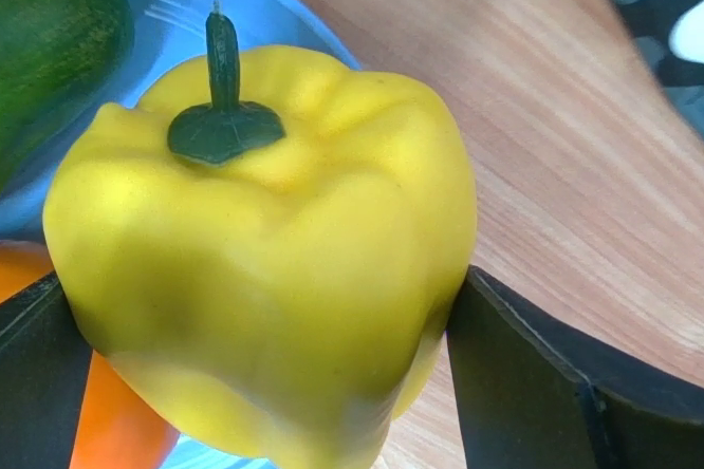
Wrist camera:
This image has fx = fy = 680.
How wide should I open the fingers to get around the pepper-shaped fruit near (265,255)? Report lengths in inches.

I'd say 3.0 inches.

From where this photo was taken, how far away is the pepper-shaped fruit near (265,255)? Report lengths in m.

I'd say 0.102 metres.

